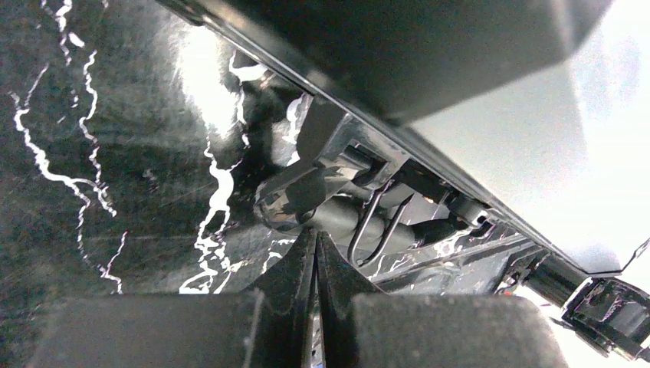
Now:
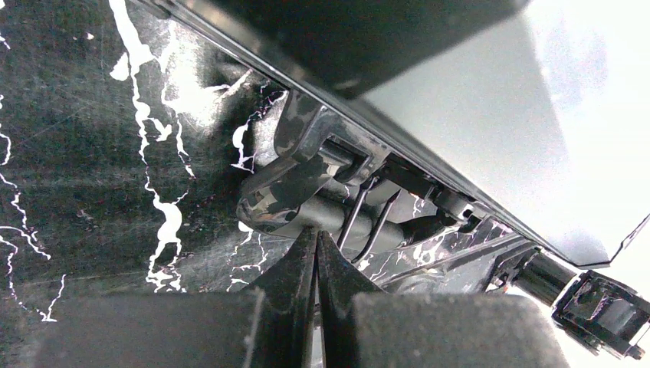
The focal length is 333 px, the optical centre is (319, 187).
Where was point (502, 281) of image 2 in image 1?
[514, 280]
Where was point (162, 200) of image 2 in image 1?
[218, 166]
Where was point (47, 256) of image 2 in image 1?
[113, 213]
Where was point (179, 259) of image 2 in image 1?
[226, 228]
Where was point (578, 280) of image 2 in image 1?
[590, 282]
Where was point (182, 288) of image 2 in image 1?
[225, 257]
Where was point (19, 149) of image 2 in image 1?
[103, 105]
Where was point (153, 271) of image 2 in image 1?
[202, 237]
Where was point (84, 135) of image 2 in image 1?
[159, 95]
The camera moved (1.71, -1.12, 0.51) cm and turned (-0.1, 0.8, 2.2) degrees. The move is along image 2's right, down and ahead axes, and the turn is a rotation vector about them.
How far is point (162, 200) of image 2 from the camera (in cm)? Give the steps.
In image 1: (218, 166)
Lens distortion: small
Without the rotation = (218, 166) rotated by (0.1, -0.8, -2.2) degrees = (212, 169)
Shift in x = 212 − 162 = 50 px
Pixels from centre = 212 − 319 = -107 px
Depth = (focal length × move right − pixels from centre × move ahead) / shift = (333 × 1.71 − (-107) × 0.51) / 50 = (569.43 − (-54.57)) / 50 = 624 / 50 = 12.5 cm
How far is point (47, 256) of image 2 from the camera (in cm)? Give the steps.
In image 1: (113, 213)
Lens distortion: small
Without the rotation = (113, 213) rotated by (0.1, -0.8, -2.2) degrees = (108, 221)
Shift in x = 108 − 47 = 61 px
Pixels from centre = 108 − 319 = -211 px
Depth = (focal length × move right − pixels from centre × move ahead) / shift = (333 × 1.71 − (-211) × 0.51) / 61 = (569.43 − (-107.61)) / 61 = 677.04 / 61 = 11.1 cm
